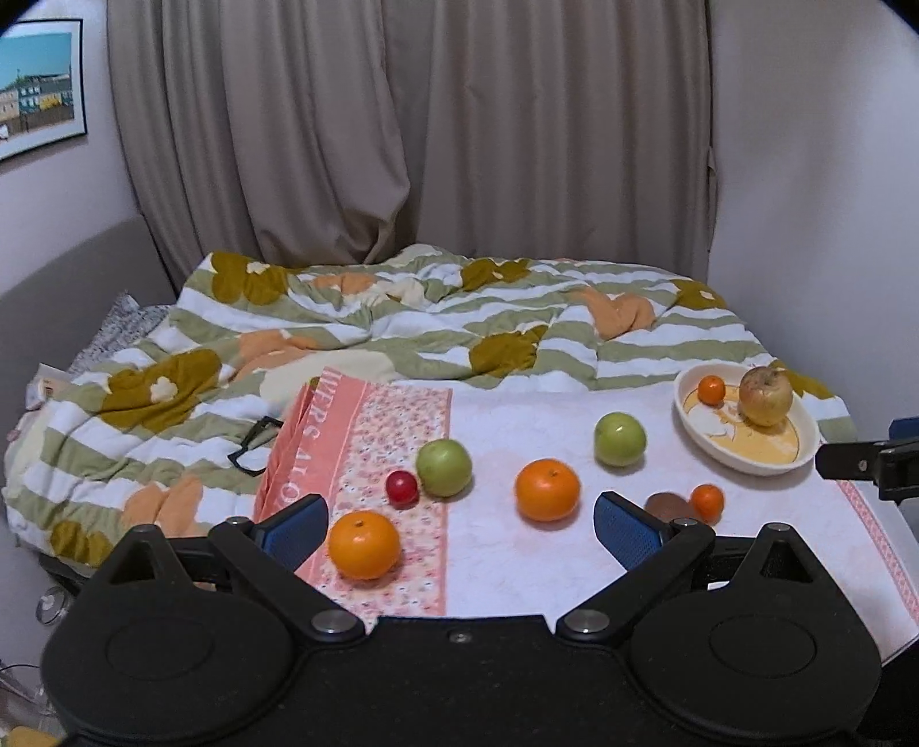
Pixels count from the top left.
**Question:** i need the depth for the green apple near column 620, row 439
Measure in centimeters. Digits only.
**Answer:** 39.5

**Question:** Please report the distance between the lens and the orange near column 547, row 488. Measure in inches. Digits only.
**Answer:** 13.9

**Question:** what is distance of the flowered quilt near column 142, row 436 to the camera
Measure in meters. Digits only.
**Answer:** 0.743

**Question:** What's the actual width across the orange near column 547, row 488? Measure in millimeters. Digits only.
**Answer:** 57

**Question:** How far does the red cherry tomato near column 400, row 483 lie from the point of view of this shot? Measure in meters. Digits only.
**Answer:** 0.388

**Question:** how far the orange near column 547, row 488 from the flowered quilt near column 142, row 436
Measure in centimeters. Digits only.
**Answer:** 85.9

